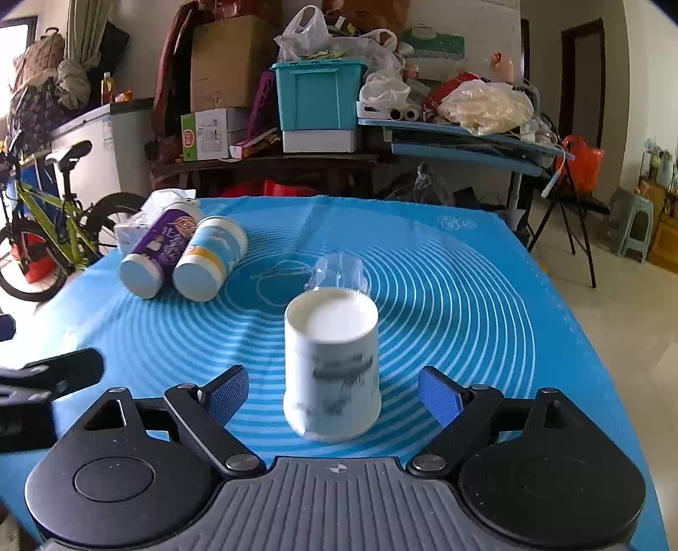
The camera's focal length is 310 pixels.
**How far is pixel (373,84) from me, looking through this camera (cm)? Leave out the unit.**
79.4

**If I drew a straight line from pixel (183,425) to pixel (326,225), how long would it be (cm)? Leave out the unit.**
42.4

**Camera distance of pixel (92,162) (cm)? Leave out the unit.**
101.2

